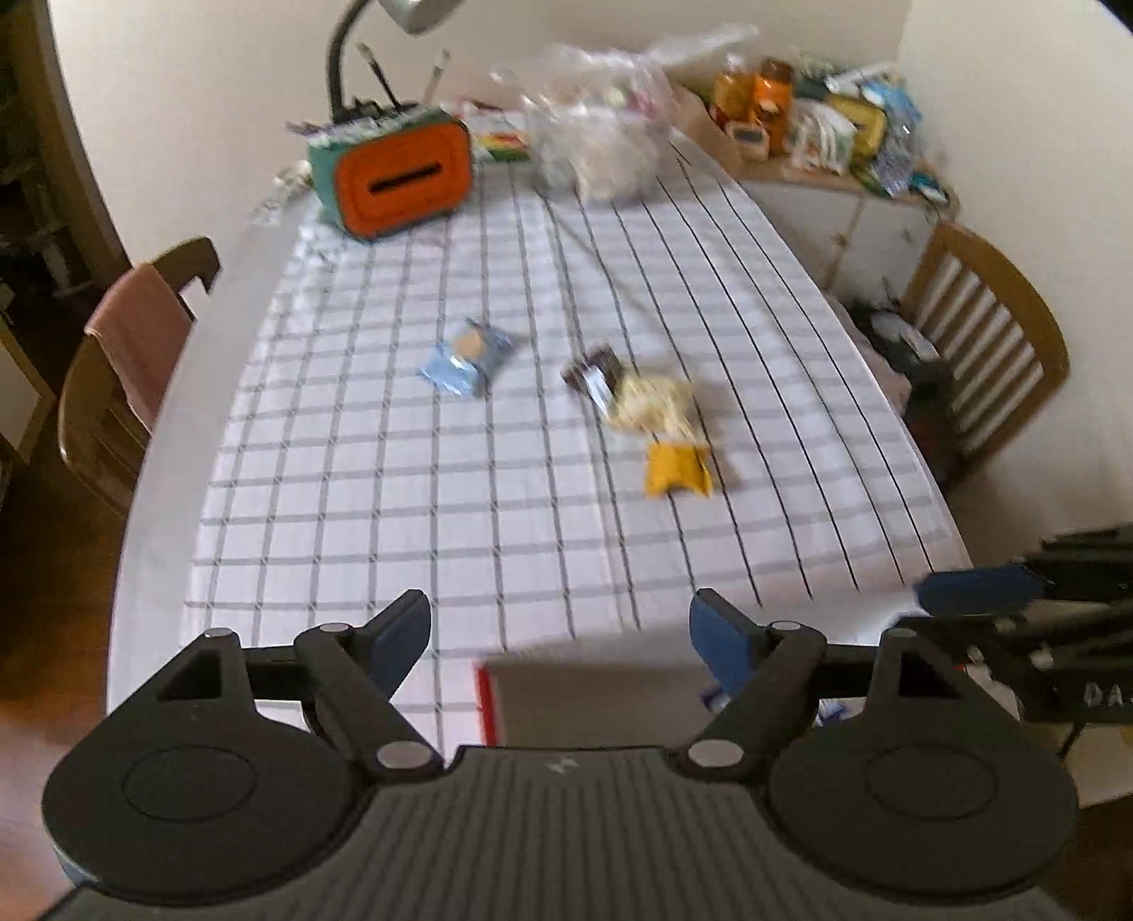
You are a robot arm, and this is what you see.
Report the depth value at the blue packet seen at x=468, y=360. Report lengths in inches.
19.0 inches
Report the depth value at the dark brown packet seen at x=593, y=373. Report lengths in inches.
17.8 inches
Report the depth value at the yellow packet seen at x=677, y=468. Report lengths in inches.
16.3 inches
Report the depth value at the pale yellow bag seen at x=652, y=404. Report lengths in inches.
16.8 inches
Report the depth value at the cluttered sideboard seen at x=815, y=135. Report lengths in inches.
28.7 inches
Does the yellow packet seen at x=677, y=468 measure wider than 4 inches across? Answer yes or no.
No
